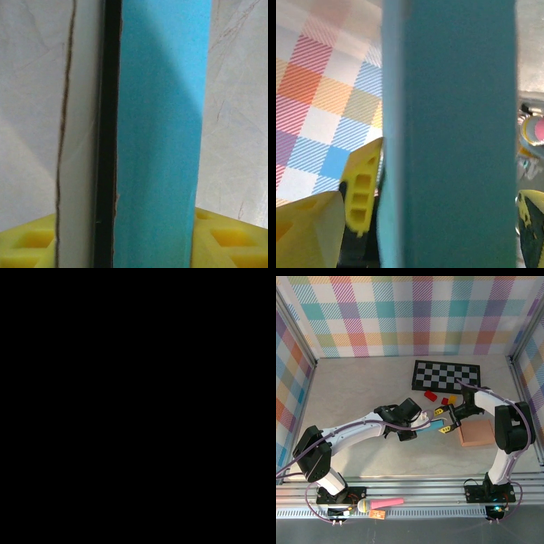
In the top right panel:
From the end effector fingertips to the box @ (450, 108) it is 46 mm.
